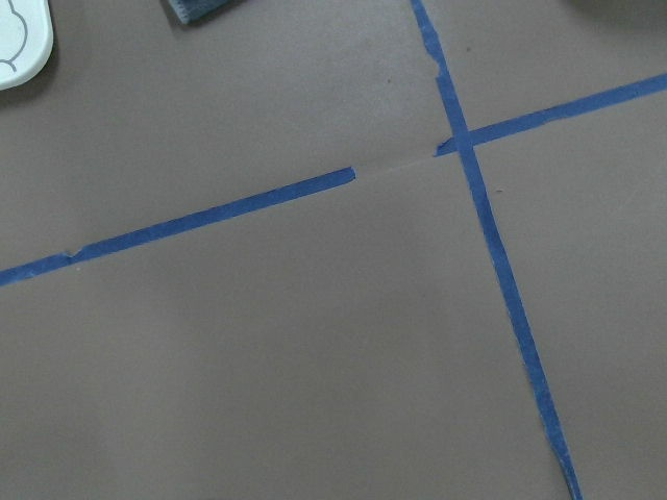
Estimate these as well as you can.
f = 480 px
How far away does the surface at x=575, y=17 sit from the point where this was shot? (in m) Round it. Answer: Around 0.31 metres
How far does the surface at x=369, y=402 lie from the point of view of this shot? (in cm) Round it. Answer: Around 30 centimetres
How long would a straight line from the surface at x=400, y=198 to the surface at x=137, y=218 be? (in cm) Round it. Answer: Around 17 centimetres
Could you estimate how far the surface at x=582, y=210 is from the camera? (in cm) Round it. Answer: Around 30 centimetres
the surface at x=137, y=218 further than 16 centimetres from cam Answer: Yes
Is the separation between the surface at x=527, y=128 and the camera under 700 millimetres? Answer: Yes
